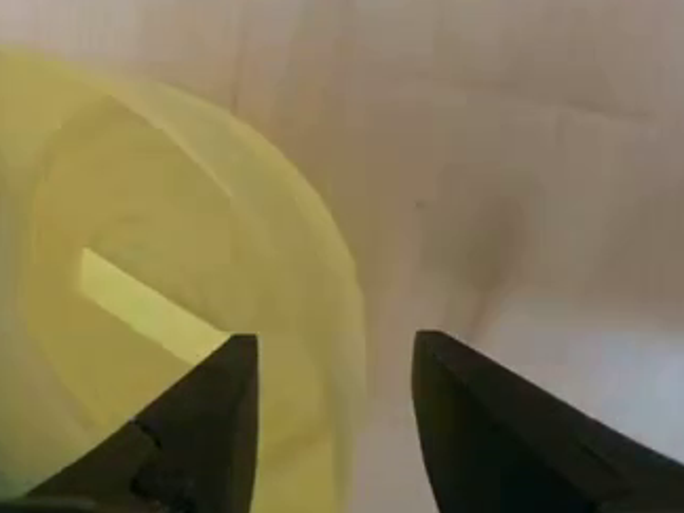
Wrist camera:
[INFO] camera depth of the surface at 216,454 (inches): 2.7
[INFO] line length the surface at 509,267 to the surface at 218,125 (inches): 2.6
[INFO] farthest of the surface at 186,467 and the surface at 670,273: surface at 670,273
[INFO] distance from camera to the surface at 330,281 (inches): 5.8
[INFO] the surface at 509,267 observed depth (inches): 5.4
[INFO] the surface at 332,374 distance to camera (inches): 5.9
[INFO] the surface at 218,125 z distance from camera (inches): 5.8
